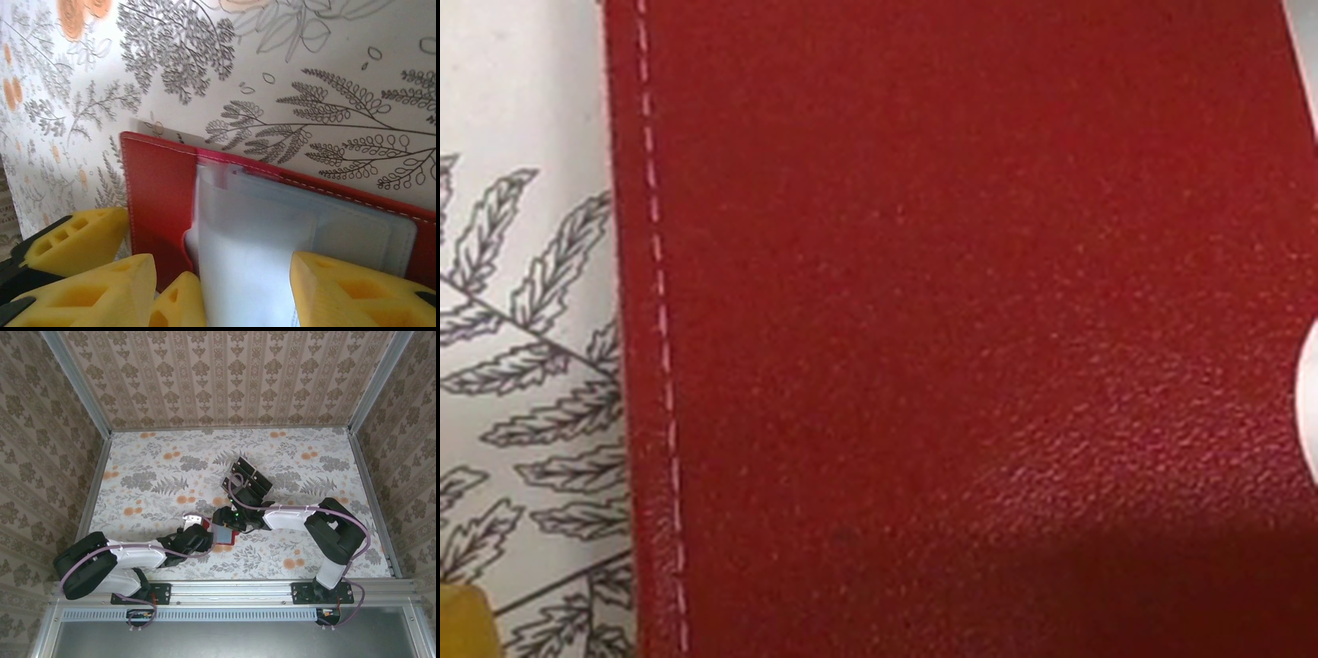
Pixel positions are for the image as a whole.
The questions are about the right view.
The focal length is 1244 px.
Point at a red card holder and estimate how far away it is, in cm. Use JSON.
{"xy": [962, 469], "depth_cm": 9.4}
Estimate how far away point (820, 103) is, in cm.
10.2
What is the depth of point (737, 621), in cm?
9.0
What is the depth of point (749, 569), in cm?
9.1
